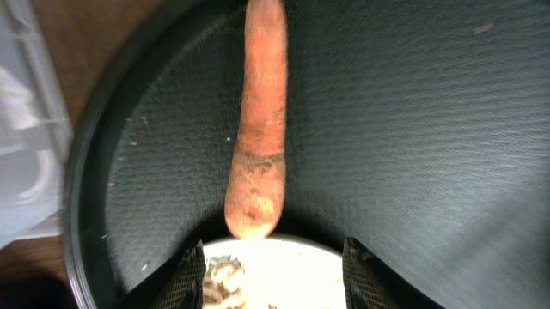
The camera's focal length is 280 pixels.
distance from the surface at <506, 20> to the surface at <454, 112>:
4.6cm
estimated depth of the surface at <240, 130>:
13.7cm
the surface at <480, 128> observed depth:
14.6cm
lens-to-surface at <454, 112> distance:
14.5cm
